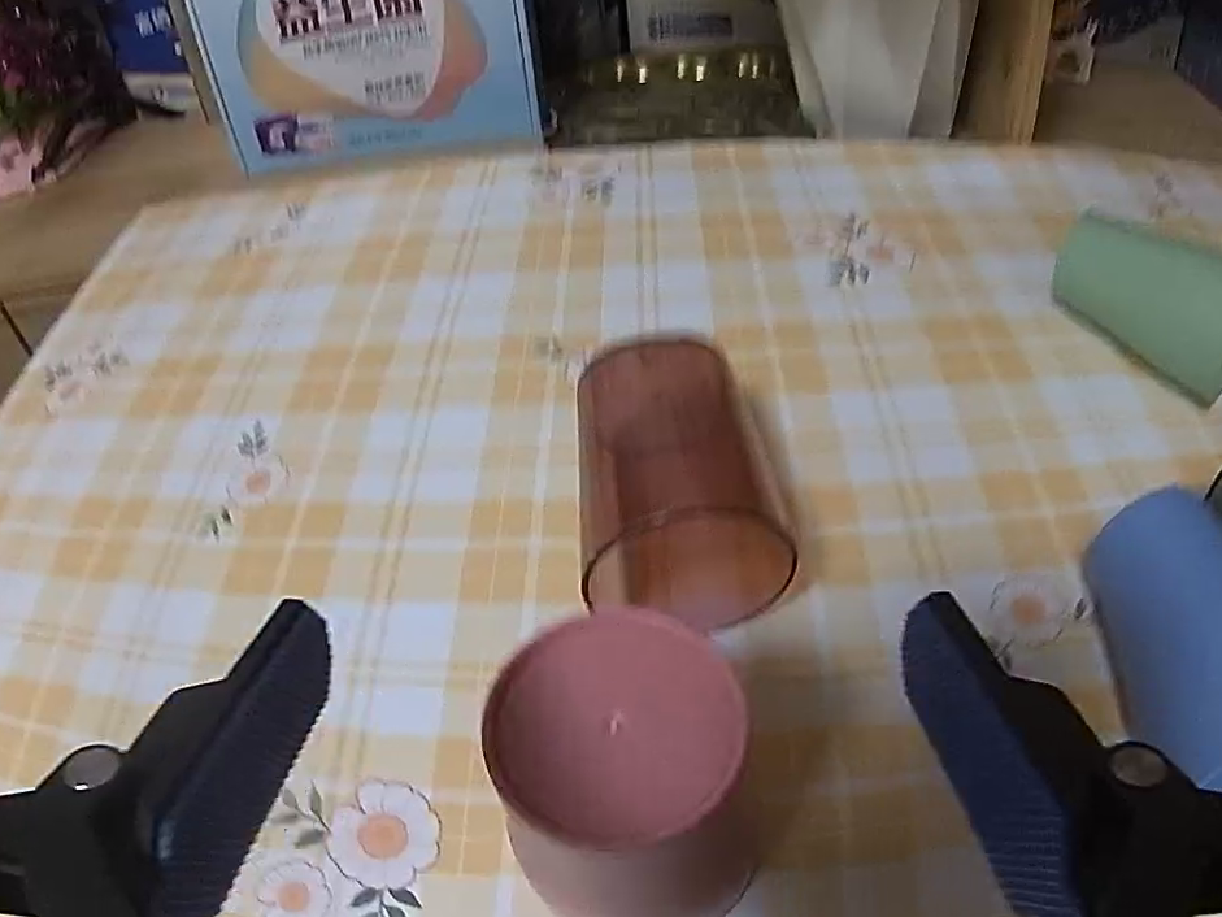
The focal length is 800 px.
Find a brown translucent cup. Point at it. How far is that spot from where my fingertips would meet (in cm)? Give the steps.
Where the fingertips would meet: at (610, 591), depth ≈ 13.1 cm
Brown translucent cup: at (685, 530), depth ≈ 23.2 cm
Forward = object depth - fingertip depth = 23.2 - 13.1 = 10.1 cm
Right of the fingertips ≈ 2.2 cm
Down from the fingertips ≈ 0.9 cm
Straight-line distance = √(forward² + right² + down²) = √(10.1² + 2.2² + 0.9²) = 10.4 cm
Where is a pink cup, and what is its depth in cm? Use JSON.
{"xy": [613, 730], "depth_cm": 14.6}
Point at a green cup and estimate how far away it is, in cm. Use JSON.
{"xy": [1169, 301], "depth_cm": 30.7}
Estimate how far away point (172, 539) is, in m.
0.315
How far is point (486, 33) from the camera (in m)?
0.560
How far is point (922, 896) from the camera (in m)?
0.192
